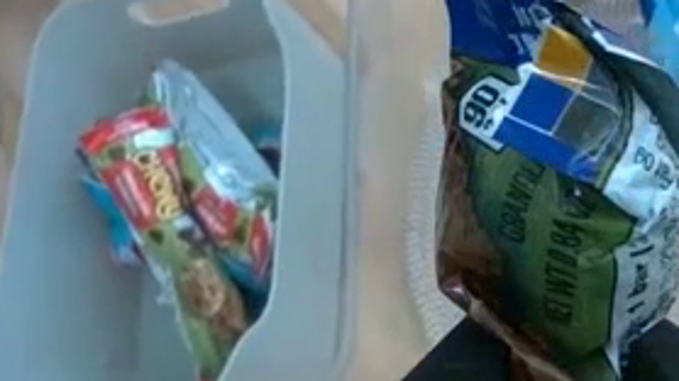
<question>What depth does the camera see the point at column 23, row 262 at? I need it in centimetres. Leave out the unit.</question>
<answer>40.3</answer>
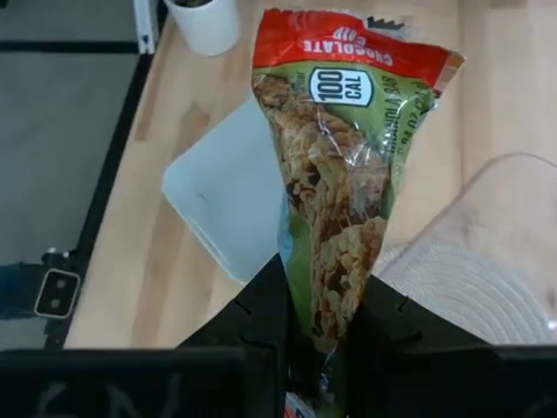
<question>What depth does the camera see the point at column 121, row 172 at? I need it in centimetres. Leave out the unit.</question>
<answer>43.2</answer>
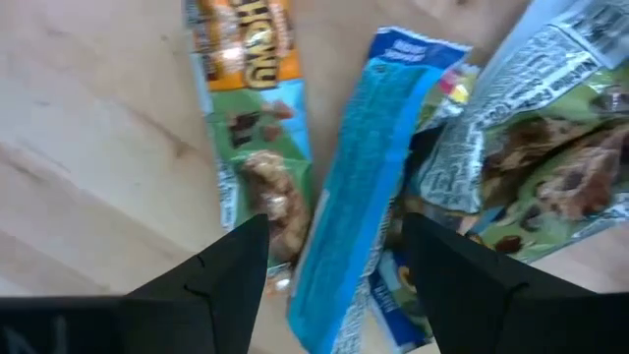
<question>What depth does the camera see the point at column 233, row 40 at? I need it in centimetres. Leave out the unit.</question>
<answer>10.0</answer>
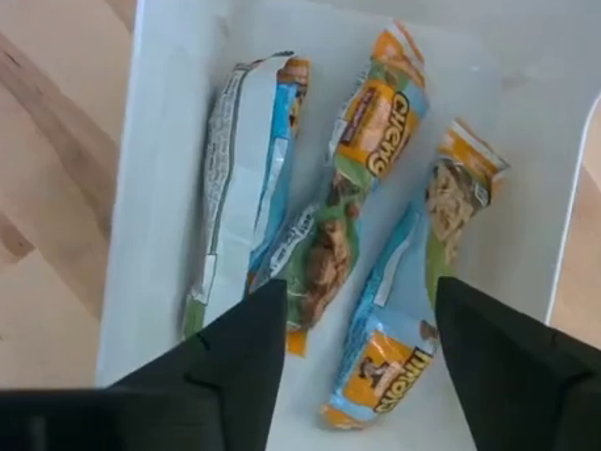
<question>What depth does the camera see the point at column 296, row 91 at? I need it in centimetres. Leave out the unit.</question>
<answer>16.2</answer>
